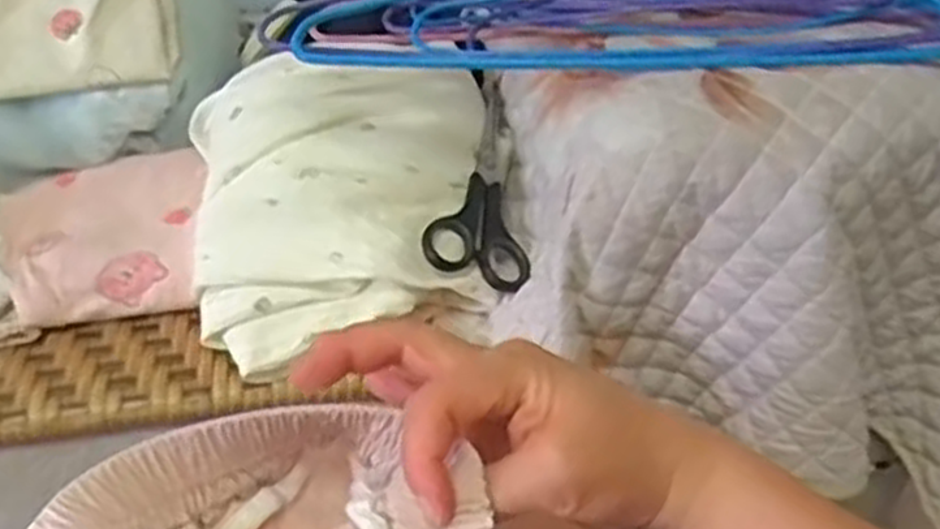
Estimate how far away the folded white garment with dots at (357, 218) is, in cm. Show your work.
Endpoints: (277, 54), (275, 380)
True span: about 20.3 cm
Span in the image = sqrt((277 - 275)^2 + (380 - 54)^2) = 326 px
Focal length: about 990 px
Distance = focal length * true span / span in the image = 990 * 20.3 / 326 = 61.6 cm
